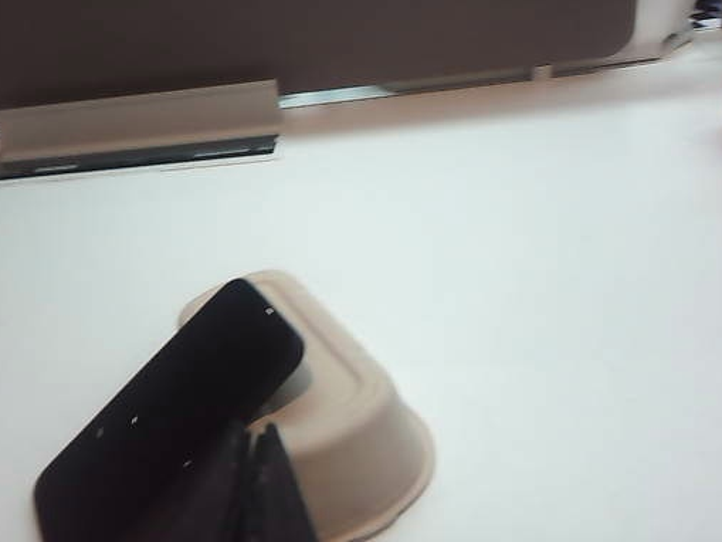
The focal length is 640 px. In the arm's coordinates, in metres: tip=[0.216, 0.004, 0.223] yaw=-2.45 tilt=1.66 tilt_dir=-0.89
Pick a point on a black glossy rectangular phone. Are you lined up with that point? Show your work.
Black glossy rectangular phone: pixel (173, 416)
Spot straight below the gripper: below the picture
Error right in the picture: about -0.085 m
Error up in the picture: about 0.167 m
Picture right, in the arm's axes = (cos(yaw), sin(yaw)) = (cos(-2.45), sin(-2.45)) = (-0.770, -0.638)
Picture up, in the arm's axes = (-sin(yaw), cos(yaw)) = (0.638, -0.770)
Move = error right * picture right + error up * picture up = -0.085 * (-0.770, -0.638) + 0.167 * (0.638, -0.770) = (0.172, -0.074) m
Goal = tip + move = (0.216, 0.004) + (0.172, -0.074) = (0.388, -0.070) m
Length of the move = sqrt(0.172^2 + (-0.074)^2) = 0.187 m
Lined up (within 0.02 m)? 0.187 >= 0.02, so no
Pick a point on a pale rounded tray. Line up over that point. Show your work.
Pale rounded tray: pixel (379, 430)
Spot straight below the gripper: below the picture
Error right in the picture: about 0.014 m
Error up in the picture: about 0.163 m
Picture right, in the arm's axes = (cos(yaw), sin(yaw)) = (cos(-2.45), sin(-2.45)) = (-0.770, -0.638)
Picture up, in the arm's axes = (-sin(yaw), cos(yaw)) = (0.638, -0.770)
Move = error right * picture right + error up * picture up = 0.014 * (-0.770, -0.638) + 0.163 * (0.638, -0.770) = (0.093, -0.134) m
Goal = tip + move = (0.216, 0.004) + (0.093, -0.134) = (0.309, -0.130) m
Length of the move = sqrt(0.093^2 + (-0.134)^2) = 0.163 m
Lined up before moving (within 0.02 m)? 0.163 >= 0.02, so no
